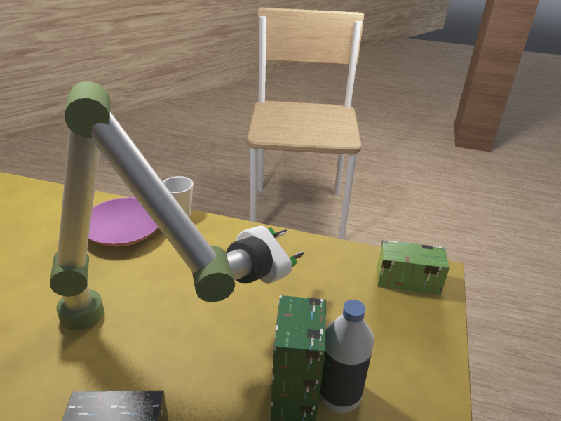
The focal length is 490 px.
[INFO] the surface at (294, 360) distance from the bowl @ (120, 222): 2.0ft
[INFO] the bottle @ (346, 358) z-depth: 2.2ft
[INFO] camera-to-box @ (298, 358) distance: 2.1ft
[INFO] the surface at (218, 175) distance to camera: 8.2ft
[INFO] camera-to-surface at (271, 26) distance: 6.4ft
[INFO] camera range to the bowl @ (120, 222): 3.6ft
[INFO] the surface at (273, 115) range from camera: 6.7ft
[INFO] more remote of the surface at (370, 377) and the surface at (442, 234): the surface at (442, 234)
